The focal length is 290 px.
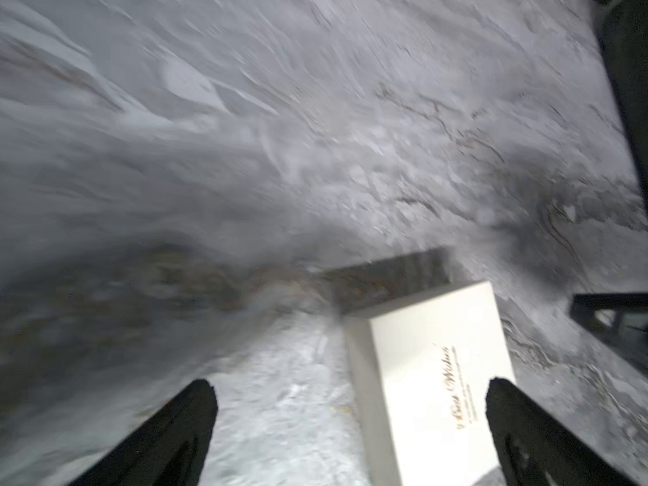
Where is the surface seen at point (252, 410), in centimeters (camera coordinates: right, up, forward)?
(-3.5, -7.8, 15.1)

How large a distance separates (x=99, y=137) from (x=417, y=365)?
18.8 centimetres

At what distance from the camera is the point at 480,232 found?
22.9cm

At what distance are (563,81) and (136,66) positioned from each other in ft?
1.442

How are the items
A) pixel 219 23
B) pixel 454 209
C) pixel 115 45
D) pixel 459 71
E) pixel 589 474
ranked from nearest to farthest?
pixel 589 474 → pixel 115 45 → pixel 219 23 → pixel 454 209 → pixel 459 71

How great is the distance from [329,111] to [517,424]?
184 mm

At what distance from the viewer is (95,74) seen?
15.1cm

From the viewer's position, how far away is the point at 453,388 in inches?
6.00

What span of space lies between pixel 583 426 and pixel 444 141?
265mm

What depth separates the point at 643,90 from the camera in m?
0.330

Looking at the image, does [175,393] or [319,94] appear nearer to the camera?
[175,393]

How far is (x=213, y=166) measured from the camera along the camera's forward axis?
0.535 feet

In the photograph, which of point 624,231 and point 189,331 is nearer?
point 189,331

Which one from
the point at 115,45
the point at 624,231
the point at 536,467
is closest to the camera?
the point at 536,467

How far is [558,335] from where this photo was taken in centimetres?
24.4

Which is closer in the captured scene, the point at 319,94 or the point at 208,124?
the point at 208,124

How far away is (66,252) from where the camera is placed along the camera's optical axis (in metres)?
0.136

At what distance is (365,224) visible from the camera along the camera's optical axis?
0.191 meters

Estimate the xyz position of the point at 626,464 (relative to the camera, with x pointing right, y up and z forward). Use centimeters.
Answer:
(28.4, -19.5, 24.8)

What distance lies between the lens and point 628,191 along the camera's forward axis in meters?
0.339

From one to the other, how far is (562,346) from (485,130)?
198mm

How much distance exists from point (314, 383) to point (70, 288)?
0.120 meters

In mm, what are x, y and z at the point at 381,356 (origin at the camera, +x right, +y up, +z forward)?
(29, -52, 141)
